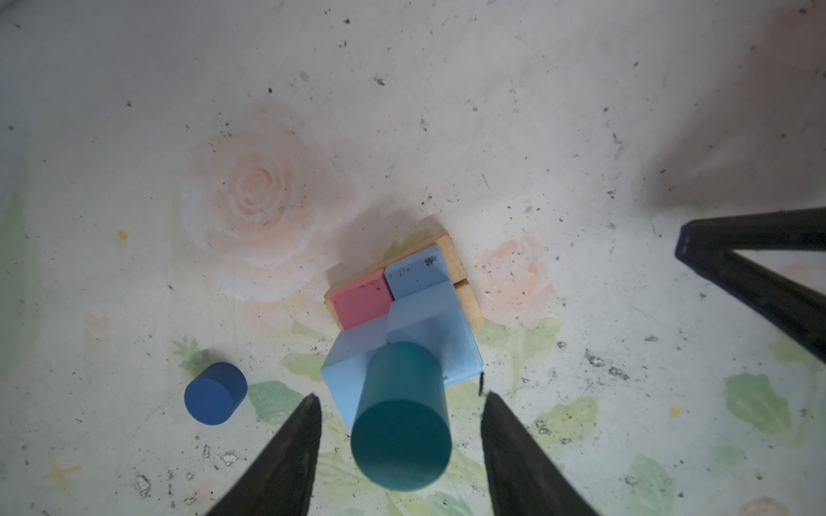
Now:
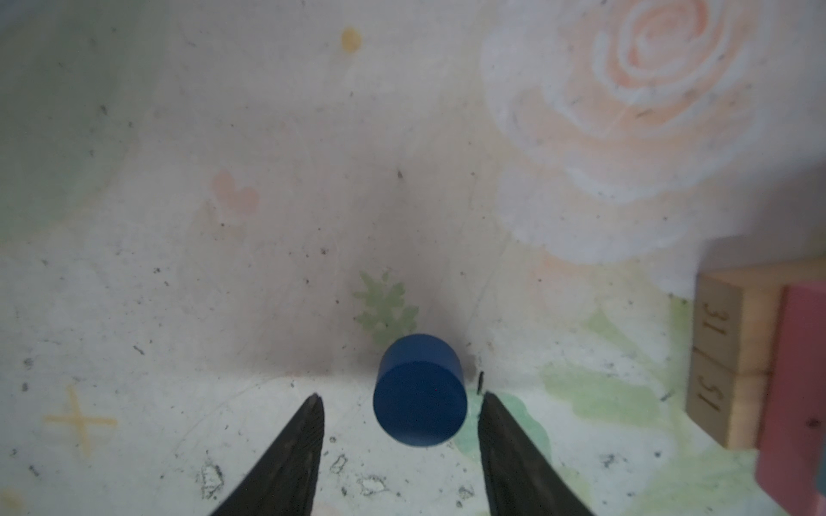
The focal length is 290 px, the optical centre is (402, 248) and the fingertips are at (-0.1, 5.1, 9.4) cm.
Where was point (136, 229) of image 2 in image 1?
[56, 355]
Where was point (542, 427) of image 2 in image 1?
[300, 393]
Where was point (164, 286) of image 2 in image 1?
[79, 380]
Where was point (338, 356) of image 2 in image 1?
[180, 388]
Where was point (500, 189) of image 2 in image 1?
[219, 278]
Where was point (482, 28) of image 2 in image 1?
[177, 210]
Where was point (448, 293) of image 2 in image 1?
[219, 337]
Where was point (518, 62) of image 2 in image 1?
[199, 219]
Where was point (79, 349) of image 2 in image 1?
[48, 430]
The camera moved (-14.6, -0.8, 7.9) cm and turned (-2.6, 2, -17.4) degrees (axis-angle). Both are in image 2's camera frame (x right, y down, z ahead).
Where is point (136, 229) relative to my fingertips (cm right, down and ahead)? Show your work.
In image 1: (56, 355)
Lens distortion: small
With the camera's turn undone = (56, 355) rotated by (2.6, -2, 17.4) degrees = (18, 232)
Parallax in x = 18 - 136 = -118 px
Pixels from centre = 18 - 402 = -384 px
Depth = (focal length * move right - pixels from centre * move ahead) / parallax = (290 * (-14.6) - (-384) * 7.9) / (-118) = (-4234 - (-3033.6)) / (-118) = -1200.4 / (-118) = 10.2 cm
Right of the camera = (x - centre x) * depth / focal length = (136 - 402) * 10.2 / 290 = -9.4 cm
Down from the camera = (y - centre y) * depth / focal length = (229 - 248) * 10.2 / 290 = -0.7 cm
From the fingertips = (right, down, depth) - fingertips = (-9.4, -0.7, 10.2) - (-0.1, 5.1, 9.4) = (-9.3, -5.8, 0.8) cm
If I closed now, would that point be between the fingertips? no
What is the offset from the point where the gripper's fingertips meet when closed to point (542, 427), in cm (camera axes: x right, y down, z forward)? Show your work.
In image 1: (300, 393)
Lens distortion: small
With the camera's turn undone = (300, 393) rotated by (2.6, -2, 17.4) degrees = (254, 341)
Parallax in x = 254 - 542 = -288 px
Pixels from centre = 254 - 402 = -148 px
Depth = (focal length * move right - pixels from centre * move ahead) / parallax = (290 * (-14.6) - (-148) * 7.9) / (-288) = (-4234 - (-1169.2)) / (-288) = -3064.8 / (-288) = 10.6 cm
Right of the camera: about 5.1 cm
Down from the camera: about 6.1 cm
From the fingertips = (right, down, depth) - fingertips = (5.1, 6.1, 10.6) - (-0.1, 5.1, 9.4) = (5.2, 1.0, 1.2) cm
If I closed now, would that point be between the fingertips? no
